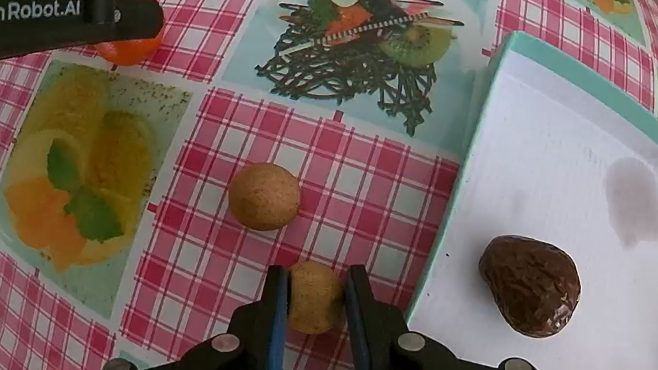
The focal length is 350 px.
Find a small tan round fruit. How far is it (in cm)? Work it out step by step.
Location: (263, 193)
Edge pixels: (228, 197), (299, 197)
Span in pixels = 299 - 228 = 71 px
True span ≈ 2.6 cm
Distance from the camera = focal length × true span / span in pixels = 350 × 2.6 / 71 = 12.8 cm
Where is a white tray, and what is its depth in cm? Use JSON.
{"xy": [555, 128], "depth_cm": 13.9}
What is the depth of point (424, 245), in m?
0.137
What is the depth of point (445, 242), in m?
0.134
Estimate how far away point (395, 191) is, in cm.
14.1
